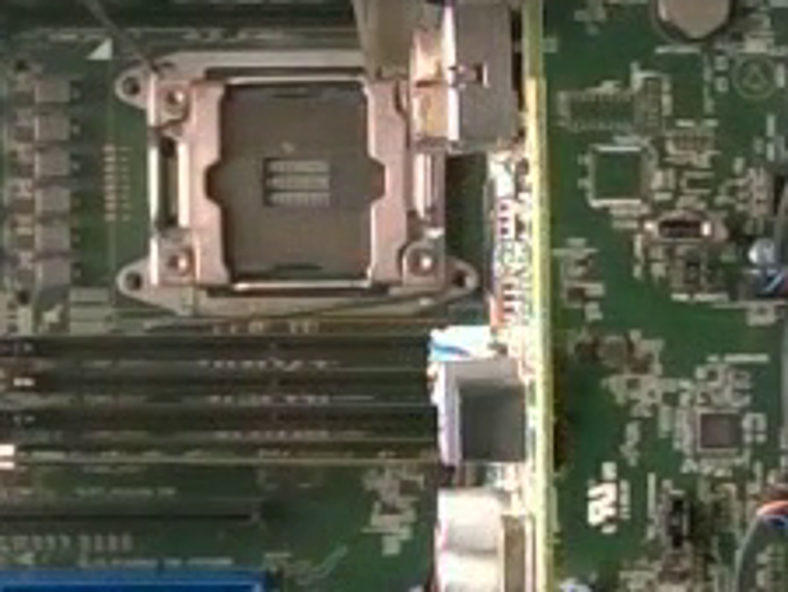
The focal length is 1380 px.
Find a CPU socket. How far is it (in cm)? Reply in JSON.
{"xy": [292, 187], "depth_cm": 39.4}
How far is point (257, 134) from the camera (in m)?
0.394
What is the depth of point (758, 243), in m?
0.397
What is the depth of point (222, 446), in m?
0.397
